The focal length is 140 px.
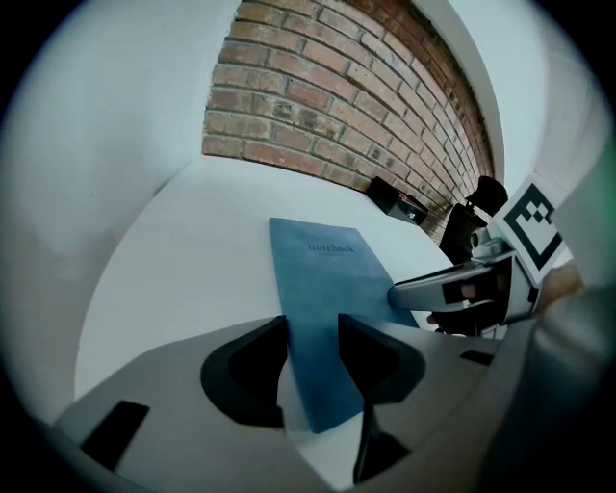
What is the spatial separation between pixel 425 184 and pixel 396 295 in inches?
28.90

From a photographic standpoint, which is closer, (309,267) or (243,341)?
(243,341)

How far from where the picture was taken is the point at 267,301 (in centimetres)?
11.7

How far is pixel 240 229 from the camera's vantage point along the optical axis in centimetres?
16.4

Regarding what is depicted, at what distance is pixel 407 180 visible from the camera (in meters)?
0.537

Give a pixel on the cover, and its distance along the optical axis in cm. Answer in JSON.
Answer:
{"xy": [322, 280], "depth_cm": 15.0}

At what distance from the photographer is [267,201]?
23.0 cm

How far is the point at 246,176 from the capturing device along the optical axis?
274 mm

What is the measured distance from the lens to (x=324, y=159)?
1.322 ft

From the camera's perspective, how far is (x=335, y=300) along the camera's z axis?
14.0 centimetres

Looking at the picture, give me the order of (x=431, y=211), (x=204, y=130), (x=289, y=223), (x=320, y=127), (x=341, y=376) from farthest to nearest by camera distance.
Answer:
(x=431, y=211) > (x=320, y=127) > (x=204, y=130) > (x=289, y=223) > (x=341, y=376)

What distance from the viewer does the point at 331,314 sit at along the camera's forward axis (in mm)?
130

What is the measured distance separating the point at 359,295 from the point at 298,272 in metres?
0.071

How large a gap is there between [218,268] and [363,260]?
175 millimetres

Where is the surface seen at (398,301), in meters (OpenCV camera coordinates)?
(0.101, 0.064, 0.144)

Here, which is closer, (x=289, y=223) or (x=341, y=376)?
(x=341, y=376)

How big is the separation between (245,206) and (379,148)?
0.476 metres

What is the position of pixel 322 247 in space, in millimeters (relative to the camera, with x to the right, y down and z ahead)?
(16, 3, 184)
